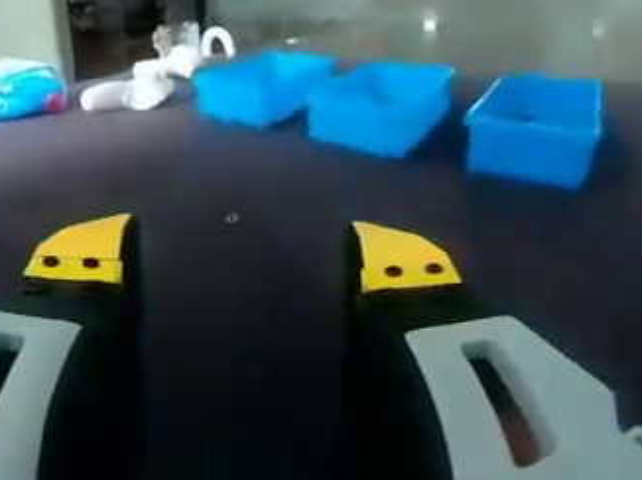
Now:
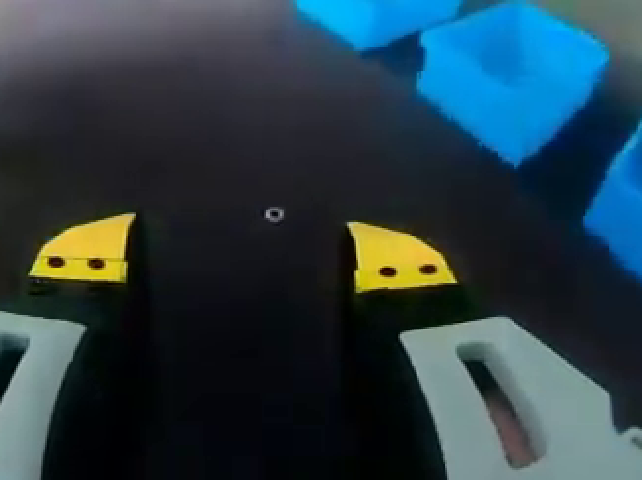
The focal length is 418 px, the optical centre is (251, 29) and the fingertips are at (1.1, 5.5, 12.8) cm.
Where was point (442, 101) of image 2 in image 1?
[331, 136]
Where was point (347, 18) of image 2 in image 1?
[248, 104]
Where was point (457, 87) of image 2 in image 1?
[343, 121]
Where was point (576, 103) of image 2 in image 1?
[439, 105]
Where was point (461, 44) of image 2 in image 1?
[339, 96]
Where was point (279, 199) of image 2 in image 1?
[233, 209]
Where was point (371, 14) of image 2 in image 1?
[266, 95]
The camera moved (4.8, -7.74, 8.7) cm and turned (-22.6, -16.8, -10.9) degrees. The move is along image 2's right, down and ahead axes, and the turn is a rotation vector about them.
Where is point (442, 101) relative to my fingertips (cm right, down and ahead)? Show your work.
Match in image 1: (331, 136)
Lens distortion: noticeable, but triangulation still works here
Without the rotation = (331, 136) rotated by (22.6, 16.8, 10.9) degrees = (458, -3)
Parallax in y = -3 - 101 = -104 px
Pixels from centre = -3 - 29 = -32 px
Depth = (focal length * move down - pixels from centre * move ahead) / parallax = (418 * (-7.74) - (-32) * 8.7) / (-104) = (-3235.32 - (-278.4)) / (-104) = -2956.92 / (-104) = 28.4 cm
Right of the camera: about 14.2 cm
Down from the camera: about 5.4 cm
Offset = (right, down, depth) - fingertips = (14.2, 5.4, 28.4) - (1.1, 5.5, 12.8) = (13.1, -0.1, 15.6) cm
Would closing now pinch that exact spot? no
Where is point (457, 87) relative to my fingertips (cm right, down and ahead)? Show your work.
Match in image 1: (343, 121)
Lens distortion: noticeable, but triangulation still works here
Without the rotation = (343, 121) rotated by (22.6, 16.8, 10.9) degrees = (477, -15)
Parallax in y = -15 - 87 = -102 px
Pixels from centre = -15 - 29 = -44 px
Depth = (focal length * move down - pixels from centre * move ahead) / parallax = (418 * (-7.74) - (-44) * 8.7) / (-102) = (-3235.32 - (-382.8)) / (-102) = -2852.52 / (-102) = 28.0 cm
Right of the camera: about 15.2 cm
Down from the camera: about 4.3 cm
Offset = (right, down, depth) - fingertips = (15.2, 4.3, 28.0) - (1.1, 5.5, 12.8) = (14.1, -1.2, 15.2) cm
Would closing now pinch that exact spot? no
